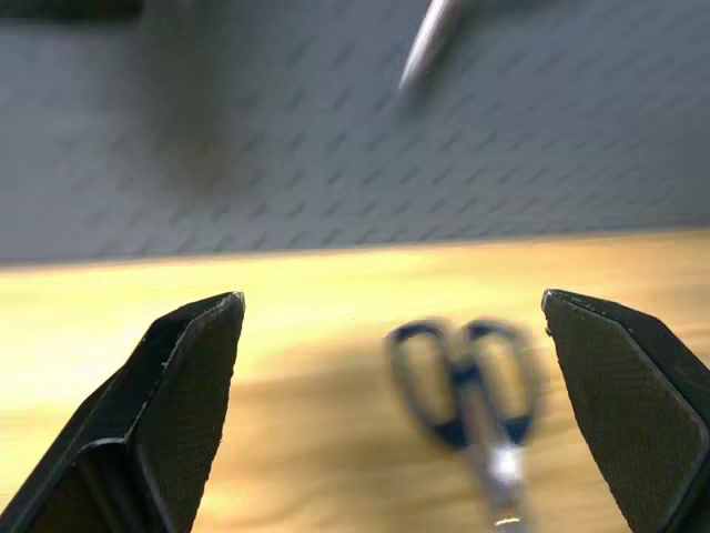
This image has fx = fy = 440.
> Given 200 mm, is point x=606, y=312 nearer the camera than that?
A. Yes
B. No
A
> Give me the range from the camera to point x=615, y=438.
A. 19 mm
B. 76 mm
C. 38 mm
B
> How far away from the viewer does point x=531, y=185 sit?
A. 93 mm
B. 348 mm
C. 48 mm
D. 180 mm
B
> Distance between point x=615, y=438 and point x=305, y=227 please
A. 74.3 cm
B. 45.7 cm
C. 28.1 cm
C
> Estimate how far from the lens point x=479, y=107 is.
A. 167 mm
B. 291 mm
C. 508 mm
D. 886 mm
B
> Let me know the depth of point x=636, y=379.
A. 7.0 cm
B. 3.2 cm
A
